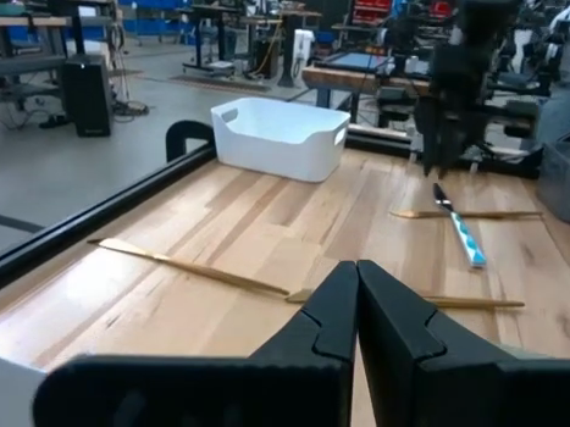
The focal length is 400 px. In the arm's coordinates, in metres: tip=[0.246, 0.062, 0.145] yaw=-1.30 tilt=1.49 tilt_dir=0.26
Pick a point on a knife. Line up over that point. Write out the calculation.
Knife: pixel (476, 260)
Going straight down, the gripper lands: below the image
Gap right in the image ~ 0.167 m
Gap up in the image ~ 0.277 m
Image right, in the arm's axes = (cos(yaw), sin(yaw)) = (cos(-1.30), sin(-1.30)) = (0.267, -0.964)
Image up, in the arm's axes = (-sin(yaw), cos(yaw)) = (0.964, 0.267)
Move = gap right * image right + gap up * image up = 0.167 * (0.267, -0.964) + 0.277 * (0.964, 0.267) = (0.312, -0.087) m
Target = tip + move = (0.246, 0.062) + (0.312, -0.087) = (0.558, -0.025) m
Length of the move = sqrt(0.312**2 + (-0.087)**2) = 0.324 m
Already lined up (within 0.02 m)? 0.324 >= 0.02, so no
